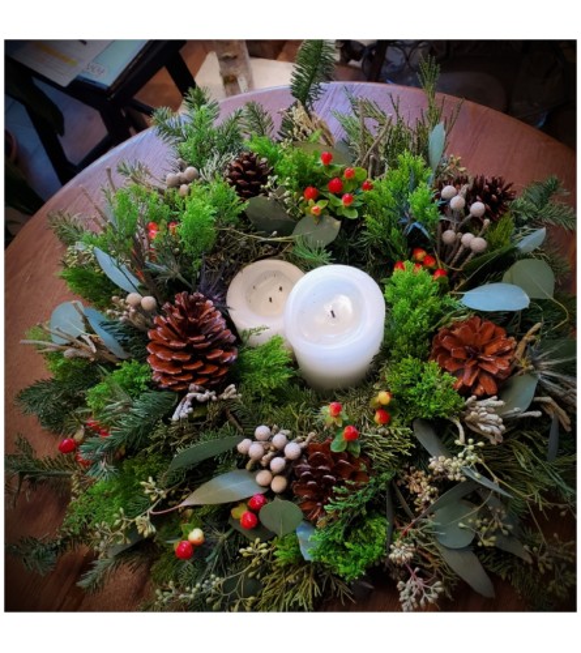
the white pillar candle at (334, 325) width	77mm.
true width of the holiday table wreath	434mm.
the pine cone at (189, 344) est. width	67mm.
